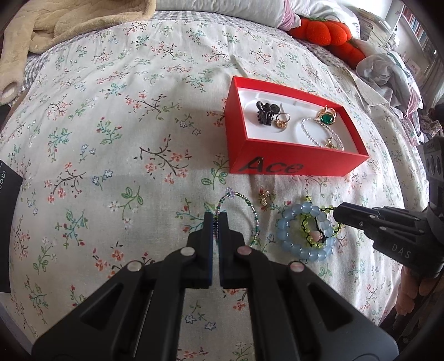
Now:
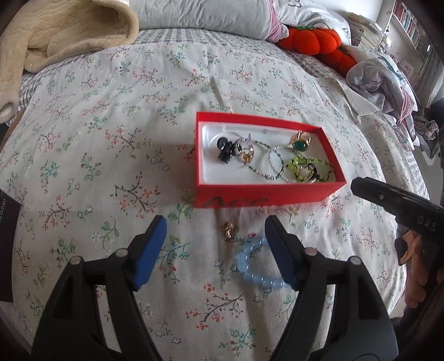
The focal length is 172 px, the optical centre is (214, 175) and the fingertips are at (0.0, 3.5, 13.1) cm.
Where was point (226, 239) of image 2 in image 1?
[262, 207]
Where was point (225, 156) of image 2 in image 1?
[264, 118]
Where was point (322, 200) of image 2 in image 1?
[345, 175]
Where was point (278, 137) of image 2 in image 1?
[306, 110]
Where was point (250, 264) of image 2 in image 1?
[288, 233]
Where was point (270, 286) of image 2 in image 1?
[307, 257]
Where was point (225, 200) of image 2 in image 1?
[264, 163]
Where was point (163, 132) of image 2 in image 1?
[191, 98]
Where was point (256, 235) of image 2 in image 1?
[291, 203]
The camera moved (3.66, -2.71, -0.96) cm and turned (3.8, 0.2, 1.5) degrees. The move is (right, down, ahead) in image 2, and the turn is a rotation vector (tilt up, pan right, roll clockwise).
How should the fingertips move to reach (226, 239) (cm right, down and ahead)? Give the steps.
In image 1: (262, 207)
Lens distortion: small
Corrected for the turn = (262, 207) rotated by (-3.8, -0.2, -1.5) degrees = (263, 218)
Disparity in x = 263 - 226 = 37 px
Pixels from centre = 263 - 214 = 49 px
Depth = (focal length * move right - pixels from centre * move ahead) / disparity = (172 * 3.66 - 49 * (-0.96)) / 37 = (629.52 - (-47.04)) / 37 = 676.56 / 37 = 18.3 cm
Right of the camera ≈ 1.4 cm
Down from the camera ≈ 7.2 cm
Offset = (right, down, depth) - fingertips = (1.4, 7.2, 18.3) - (0.0, 3.5, 13.1) = (1.4, 3.7, 5.2) cm
Between the fingers? no
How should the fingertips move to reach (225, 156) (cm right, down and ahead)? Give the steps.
In image 1: (264, 118)
Lens distortion: too large to triangulate
Depth ≈ 17.3 cm
Right of the camera = (x - centre x) * depth / focal length = (225 - 214) * 17.3 / 172 = 1.1 cm
Down from the camera = (y - centre y) * depth / focal length = (156 - 175) * 17.3 / 172 = -1.9 cm
Offset = (right, down, depth) - fingertips = (1.1, -1.9, 17.3) - (0.0, 3.5, 13.1) = (1.1, -5.4, 4.2) cm
Between the fingers? no
